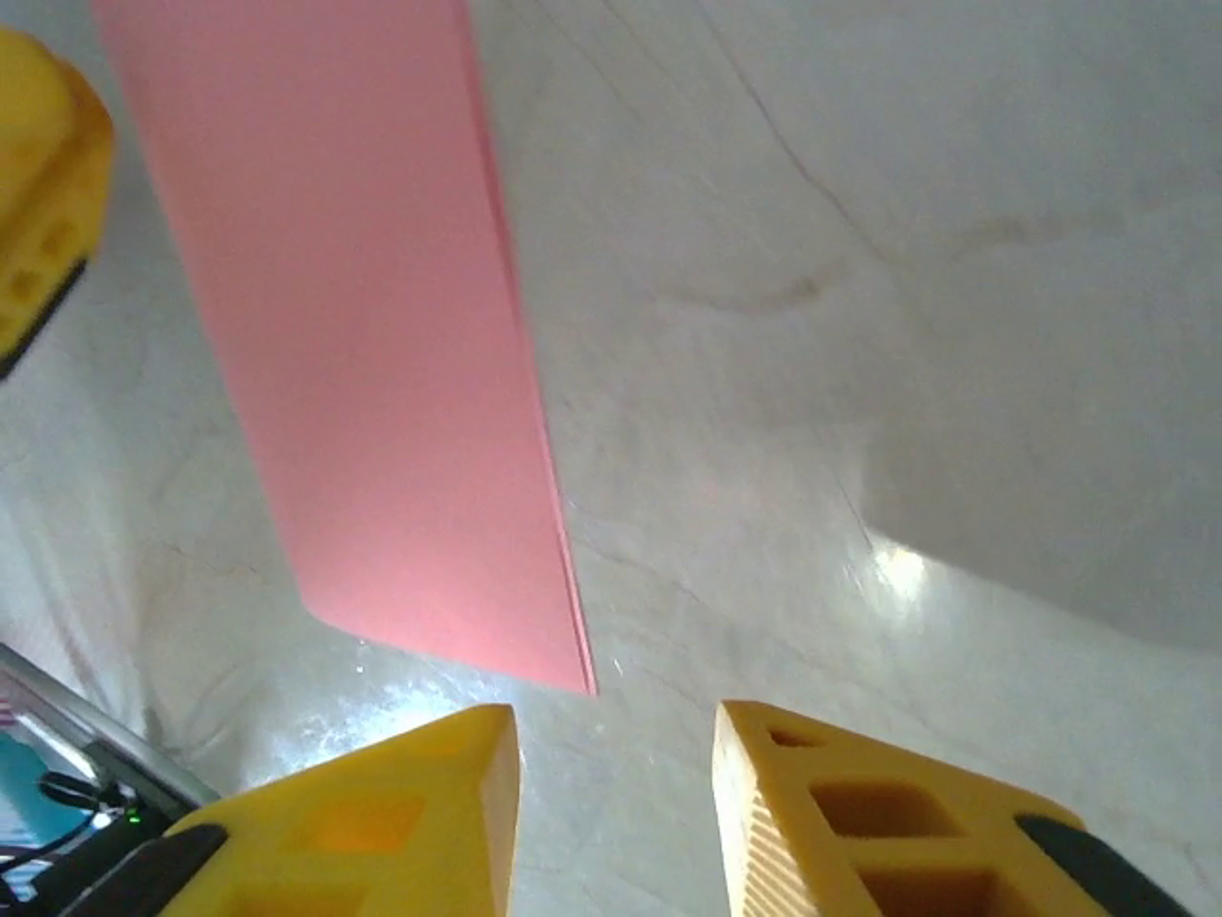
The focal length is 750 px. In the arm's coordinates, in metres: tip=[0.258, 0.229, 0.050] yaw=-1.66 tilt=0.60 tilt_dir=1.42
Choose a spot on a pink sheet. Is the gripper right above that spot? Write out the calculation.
Pink sheet: at (316, 138)
Spot straight below the gripper: (749, 591)
Gap right in the image ≈ -0.090 m
Gap up in the image ≈ 0.069 m
Image right, in the arm's axes = (cos(yaw), sin(yaw)) = (cos(-1.66), sin(-1.66)) = (-0.089, -0.996)
Image up, in the arm's axes = (-sin(yaw), cos(yaw)) = (0.996, -0.089)
Move = gap right × image right + gap up × image up = -0.090 × (-0.089, -0.996) + 0.069 × (0.996, -0.089) = (0.077, 0.083) m
Target = tip + move = (0.258, 0.229) + (0.077, 0.083) = (0.335, 0.312) m
Distance to move = √(0.077² + 0.083²) = 0.113 m
Lined up (within 0.02 m)? 0.113 ≥ 0.02, so no
